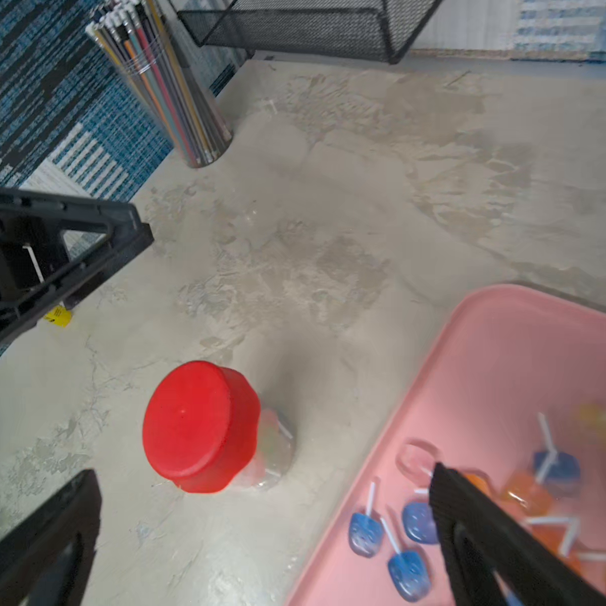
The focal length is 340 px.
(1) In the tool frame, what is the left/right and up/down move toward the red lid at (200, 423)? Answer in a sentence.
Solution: It's 39 mm to the left and 56 mm down in the gripper's frame.
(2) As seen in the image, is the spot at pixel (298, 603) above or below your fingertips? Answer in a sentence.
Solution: The spot at pixel (298, 603) appears below the fingertips in the image.
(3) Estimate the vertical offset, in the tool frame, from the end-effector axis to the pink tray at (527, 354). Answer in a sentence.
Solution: Move 45 mm down.
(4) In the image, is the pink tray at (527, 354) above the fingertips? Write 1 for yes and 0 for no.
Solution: 1.
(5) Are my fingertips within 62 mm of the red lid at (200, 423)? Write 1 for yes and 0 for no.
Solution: 0
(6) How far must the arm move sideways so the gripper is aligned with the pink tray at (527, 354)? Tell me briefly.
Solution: Roughly 173 mm to the right.
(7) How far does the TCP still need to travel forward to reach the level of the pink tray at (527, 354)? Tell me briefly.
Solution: 128 mm along the approach axis.
